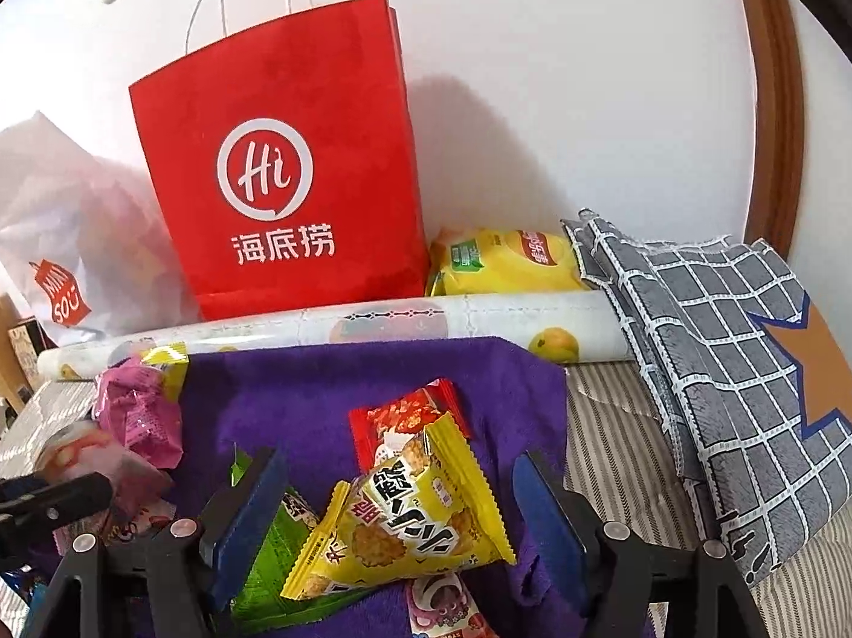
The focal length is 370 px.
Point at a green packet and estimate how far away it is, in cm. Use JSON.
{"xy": [260, 609], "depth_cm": 12.8}
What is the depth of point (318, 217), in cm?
26.3
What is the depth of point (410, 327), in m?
0.26
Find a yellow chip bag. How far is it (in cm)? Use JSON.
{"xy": [475, 261], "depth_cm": 30.8}
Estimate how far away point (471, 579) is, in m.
0.13
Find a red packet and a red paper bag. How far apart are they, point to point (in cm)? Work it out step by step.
Red packet: at (380, 432), depth ≈ 20.4 cm
Red paper bag: at (277, 135), depth ≈ 22.3 cm
Offset across the image ≈ 21.6 cm
Depth offset = 22.3 − 20.4 = 1.9 cm
Total distance = √(offset across the image² + depth offset²) = √(21.6² + 1.9²) = 21.7 cm
